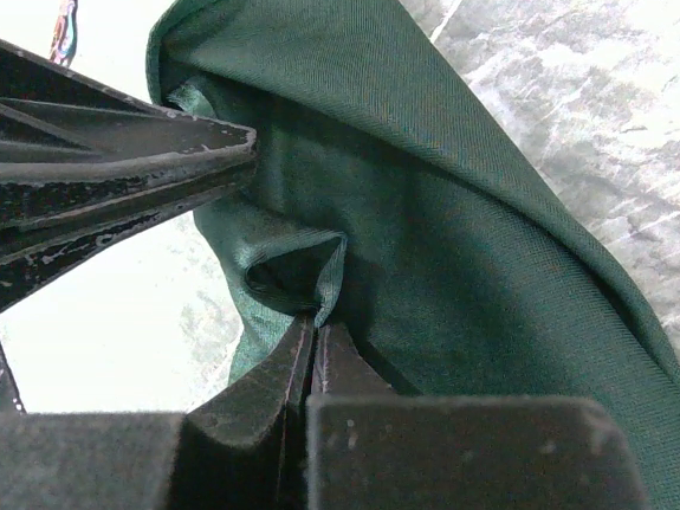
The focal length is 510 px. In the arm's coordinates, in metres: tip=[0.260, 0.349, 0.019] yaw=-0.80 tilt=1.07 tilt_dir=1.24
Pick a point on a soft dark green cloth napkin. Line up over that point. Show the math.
Soft dark green cloth napkin: pixel (400, 228)
Spot straight below the gripper: (343, 323)
Error right in the image ≈ 0.025 m
Error up in the image ≈ 0.027 m
Image right, in the arm's axes = (cos(yaw), sin(yaw)) = (cos(-0.80), sin(-0.80)) = (0.697, -0.717)
Image up, in the arm's axes = (-sin(yaw), cos(yaw)) = (0.717, 0.697)
Move = error right * image right + error up * image up = 0.025 * (0.697, -0.717) + 0.027 * (0.717, 0.697) = (0.037, 0.001) m
Target = tip + move = (0.260, 0.349) + (0.037, 0.001) = (0.297, 0.350) m
Distance to move = sqrt(0.037^2 + 0.001^2) = 0.037 m
Already lined up (within 0.02 m)? 0.037 >= 0.02, so no
